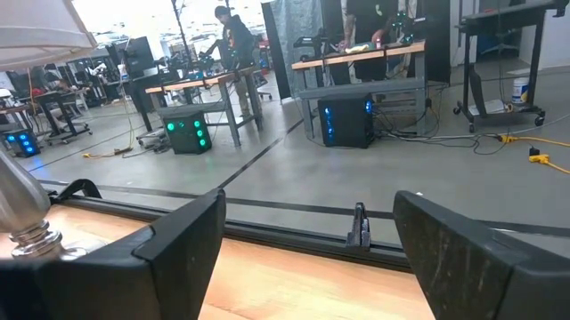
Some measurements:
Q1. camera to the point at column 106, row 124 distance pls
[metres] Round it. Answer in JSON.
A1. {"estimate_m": 5.5}

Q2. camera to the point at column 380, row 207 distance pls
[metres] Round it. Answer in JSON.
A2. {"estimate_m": 1.9}

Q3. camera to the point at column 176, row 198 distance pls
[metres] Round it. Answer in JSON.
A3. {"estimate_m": 2.6}

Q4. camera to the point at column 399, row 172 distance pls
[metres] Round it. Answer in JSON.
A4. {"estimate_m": 2.3}

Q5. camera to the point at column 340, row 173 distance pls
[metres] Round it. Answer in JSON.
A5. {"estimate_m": 2.5}

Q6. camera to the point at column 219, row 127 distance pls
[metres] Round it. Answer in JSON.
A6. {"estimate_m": 4.5}

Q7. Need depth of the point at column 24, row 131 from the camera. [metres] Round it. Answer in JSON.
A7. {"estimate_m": 4.9}

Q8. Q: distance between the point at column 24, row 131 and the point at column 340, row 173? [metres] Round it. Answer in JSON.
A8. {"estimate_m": 5.6}

